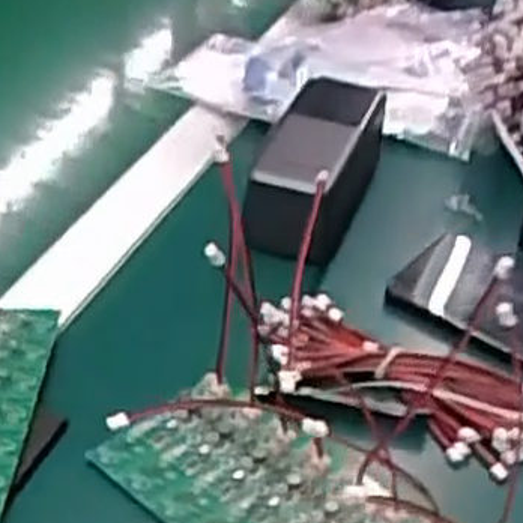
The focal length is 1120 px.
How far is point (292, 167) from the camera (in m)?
0.661
